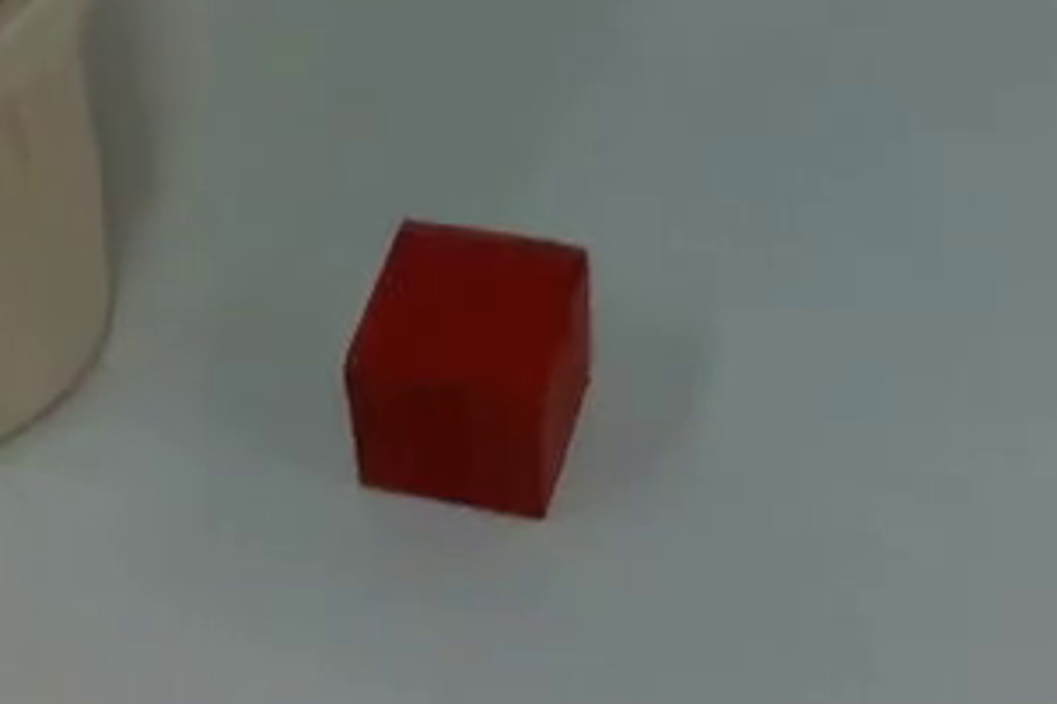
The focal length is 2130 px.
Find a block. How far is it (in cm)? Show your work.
Location: (467, 369)
Endpoints: (442, 499), (493, 234)
Span in the image = sqrt((493 - 442)^2 + (499 - 234)^2) = 270 px
Actual span ≈ 6.8 cm
Distance = focal length * actual span / span in the image = 2130 * 6.8 / 270 = 53.6 cm
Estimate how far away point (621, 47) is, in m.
0.65
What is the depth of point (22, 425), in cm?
56.0
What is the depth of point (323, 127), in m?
0.64
